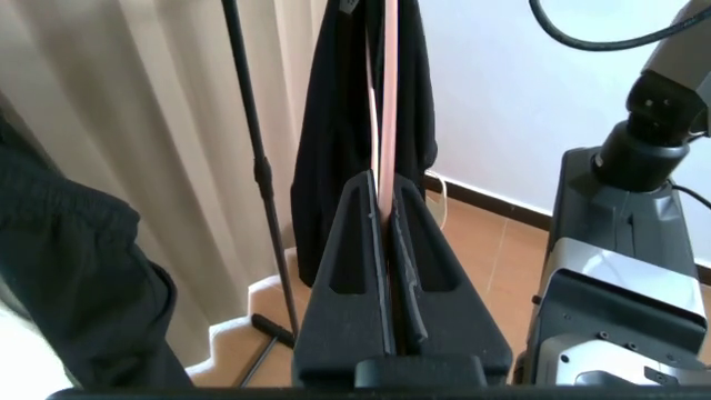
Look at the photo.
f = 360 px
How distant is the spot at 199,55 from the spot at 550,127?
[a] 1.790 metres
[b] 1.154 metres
b
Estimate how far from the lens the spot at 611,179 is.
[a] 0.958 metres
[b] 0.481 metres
b
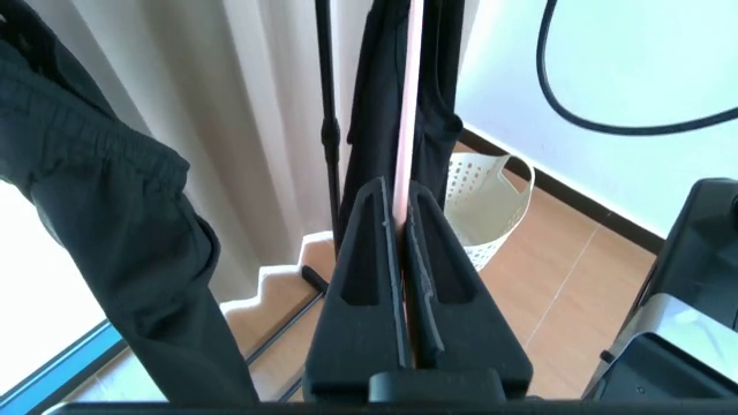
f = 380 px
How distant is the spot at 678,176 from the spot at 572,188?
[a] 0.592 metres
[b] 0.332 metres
b
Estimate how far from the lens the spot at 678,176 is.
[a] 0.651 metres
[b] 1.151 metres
b
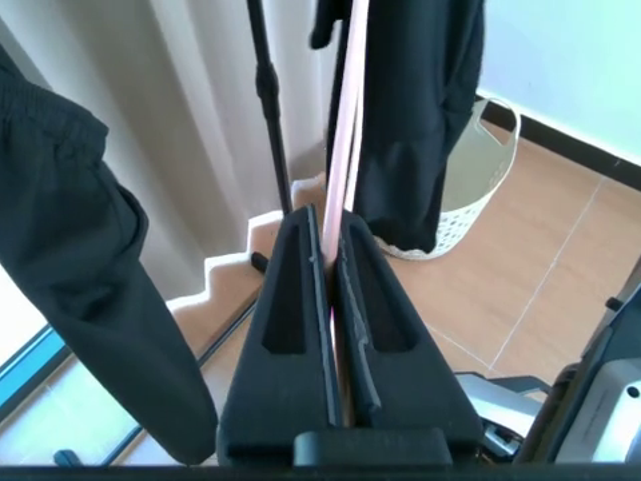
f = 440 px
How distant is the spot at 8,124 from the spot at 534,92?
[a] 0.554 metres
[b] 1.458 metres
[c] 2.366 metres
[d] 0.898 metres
b
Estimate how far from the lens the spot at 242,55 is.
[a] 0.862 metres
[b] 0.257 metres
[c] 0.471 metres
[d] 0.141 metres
a
